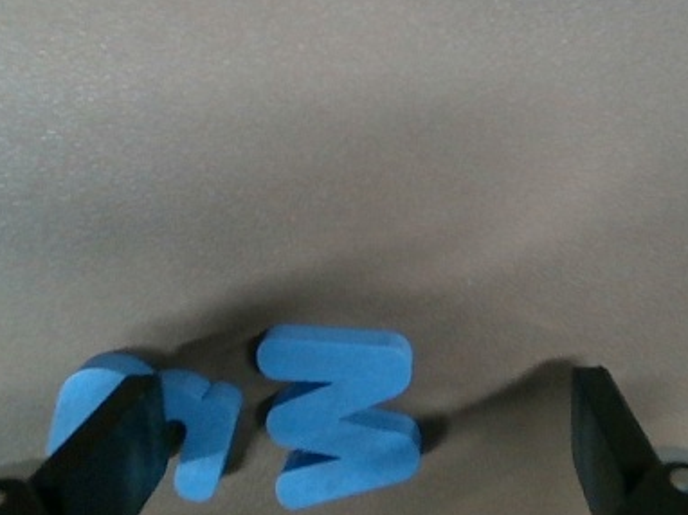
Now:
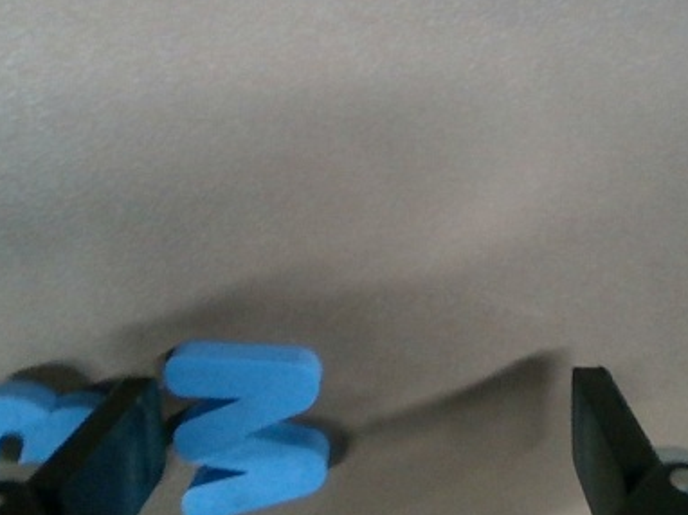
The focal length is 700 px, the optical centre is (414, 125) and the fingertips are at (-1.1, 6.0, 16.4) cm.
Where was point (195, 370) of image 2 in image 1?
[288, 352]
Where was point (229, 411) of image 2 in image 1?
[321, 395]
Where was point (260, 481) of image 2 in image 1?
[353, 467]
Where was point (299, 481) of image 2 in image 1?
[392, 467]
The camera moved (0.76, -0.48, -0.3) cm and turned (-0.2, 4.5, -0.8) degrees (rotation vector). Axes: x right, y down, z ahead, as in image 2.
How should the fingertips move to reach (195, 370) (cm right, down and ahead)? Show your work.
Match in image 1: (288, 352)
Lens distortion: small
With the camera's turn undone = (288, 352) rotated by (0.2, -4.5, 0.8) degrees = (227, 351)
Disparity in x = 227 - 195 = 32 px
Pixels from centre = 227 - 414 = -187 px
Depth = (focal length × move right - pixels from centre × move ahead) / disparity = (700 × 0.76 - (-187) × (-0.3)) / 32 = (532 - 56.1) / 32 = 475.9 / 32 = 14.9 cm
Right of the camera = (x - centre x) × depth / focal length = (195 - 414) × 14.9 / 700 = -4.7 cm
Down from the camera = (y - centre y) × depth / focal length = (370 - 125) × 14.9 / 700 = 5.2 cm
Offset = (right, down, depth) - fingertips = (-4.7, 5.2, 14.9) - (-1.1, 6.0, 16.4) = (-3.6, -0.8, -1.5) cm
Between the fingers? maybe
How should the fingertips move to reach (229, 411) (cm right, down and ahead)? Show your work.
Match in image 1: (321, 395)
Lens distortion: small
With the camera's turn undone = (321, 395) rotated by (0.2, -4.5, 0.8) degrees = (261, 394)
Disparity in x = 261 - 229 = 32 px
Pixels from centre = 261 - 414 = -153 px
Depth = (focal length × move right - pixels from centre × move ahead) / disparity = (700 × 0.76 - (-153) × (-0.3)) / 32 = (532 - 45.9) / 32 = 486.1 / 32 = 15.2 cm
Right of the camera = (x - centre x) × depth / focal length = (229 - 414) × 15.2 / 700 = -4.0 cm
Down from the camera = (y - centre y) × depth / focal length = (411 - 125) × 15.2 / 700 = 6.2 cm
Offset = (right, down, depth) - fingertips = (-4.0, 6.2, 15.2) - (-1.1, 6.0, 16.4) = (-2.9, 0.2, -1.2) cm
Between the fingers? maybe
